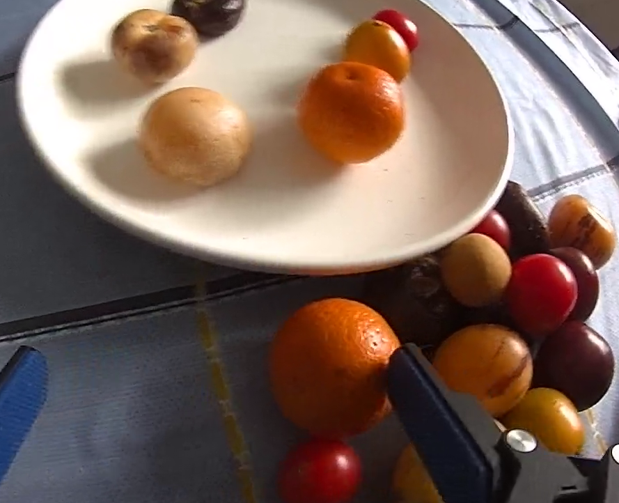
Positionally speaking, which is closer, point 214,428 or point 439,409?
point 439,409

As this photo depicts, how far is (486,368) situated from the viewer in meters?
0.137

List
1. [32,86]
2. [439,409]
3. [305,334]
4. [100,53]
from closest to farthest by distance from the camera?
[439,409] < [305,334] < [32,86] < [100,53]

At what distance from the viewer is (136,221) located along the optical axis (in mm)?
131

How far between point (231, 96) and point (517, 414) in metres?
0.196

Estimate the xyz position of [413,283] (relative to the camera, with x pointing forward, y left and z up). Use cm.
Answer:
(16.3, -4.1, -1.3)

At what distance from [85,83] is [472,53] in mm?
228

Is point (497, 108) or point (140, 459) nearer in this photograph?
point (140, 459)

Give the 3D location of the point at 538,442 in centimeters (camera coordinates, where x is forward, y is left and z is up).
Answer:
(7.6, -5.1, -4.0)

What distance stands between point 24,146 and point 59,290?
0.087 meters

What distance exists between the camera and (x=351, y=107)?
0.553ft

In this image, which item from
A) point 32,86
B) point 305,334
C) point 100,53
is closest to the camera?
point 305,334

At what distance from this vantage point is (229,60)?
22.2 centimetres

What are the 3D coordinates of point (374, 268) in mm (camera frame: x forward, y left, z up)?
(145, -22, -6)

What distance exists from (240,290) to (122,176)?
0.070 meters

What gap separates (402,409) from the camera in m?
0.110

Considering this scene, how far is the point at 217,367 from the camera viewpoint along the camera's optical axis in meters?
0.152

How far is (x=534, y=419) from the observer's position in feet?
0.437

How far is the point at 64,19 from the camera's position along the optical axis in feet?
0.596

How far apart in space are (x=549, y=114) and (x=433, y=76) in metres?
0.121

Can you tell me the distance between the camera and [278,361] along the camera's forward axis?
130 mm

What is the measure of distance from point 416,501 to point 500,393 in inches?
1.84
